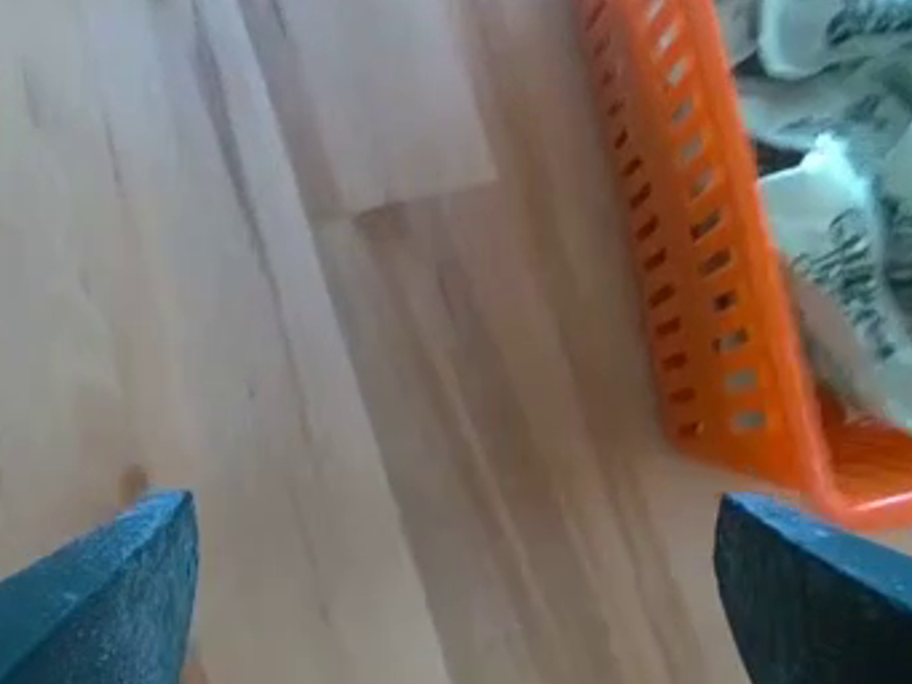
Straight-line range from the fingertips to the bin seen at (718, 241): three inches.
